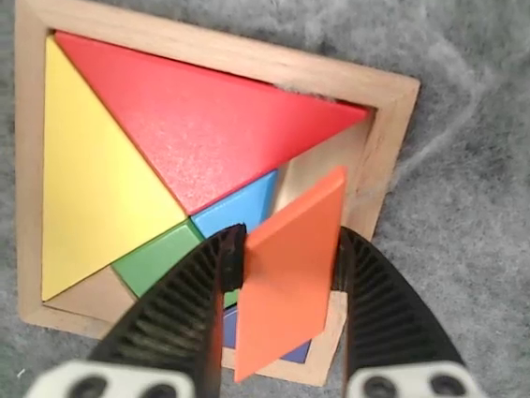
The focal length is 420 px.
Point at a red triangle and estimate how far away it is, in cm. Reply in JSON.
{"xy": [206, 141], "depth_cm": 14.1}
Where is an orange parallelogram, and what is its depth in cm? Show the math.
Position in the image: (286, 272)
Endpoints: (245, 268), (331, 280)
Apparent size = √((331 - 245)² + (280 - 268)²) = 87 px
Real size ≈ 2.6 cm
Distance = focal length · real size / apparent size = 420 · 2.6 / 87 = 12.6 cm
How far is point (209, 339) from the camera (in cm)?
8.7
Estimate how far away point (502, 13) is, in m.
0.130
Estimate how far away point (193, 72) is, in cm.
13.3
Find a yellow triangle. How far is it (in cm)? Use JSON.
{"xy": [90, 177], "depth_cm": 14.7}
